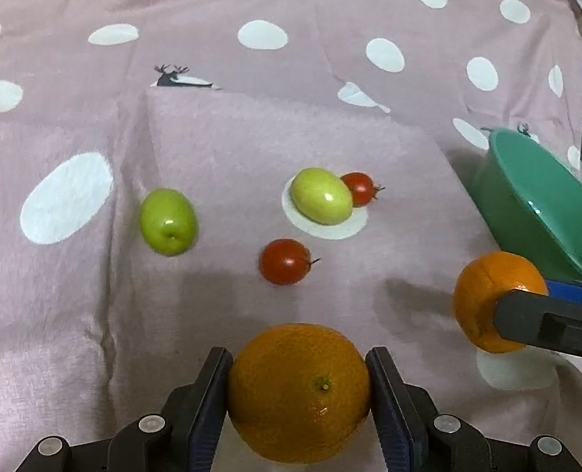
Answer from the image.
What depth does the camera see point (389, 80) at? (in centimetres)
Around 48 centimetres.
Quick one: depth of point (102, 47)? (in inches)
Around 14 inches.
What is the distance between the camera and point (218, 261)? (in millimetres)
Around 215 millimetres.
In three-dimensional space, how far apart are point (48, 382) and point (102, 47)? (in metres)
Around 0.39 metres.
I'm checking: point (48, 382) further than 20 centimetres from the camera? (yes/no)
No.
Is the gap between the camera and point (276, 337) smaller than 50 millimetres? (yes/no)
No.
